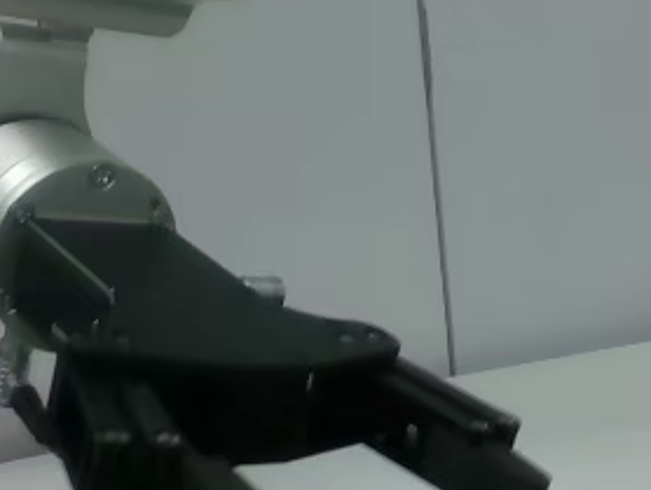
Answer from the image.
* **farther target (the spot at pixel 258,390, the spot at pixel 602,402):** the spot at pixel 602,402
* **the spot at pixel 443,329 camera range:** 90.2 cm
* **the spot at pixel 593,247 camera depth:** 92.2 cm
* **viewer distance to the spot at pixel 478,188:** 89.2 cm
* **the spot at pixel 607,390 camera range:** 83.3 cm
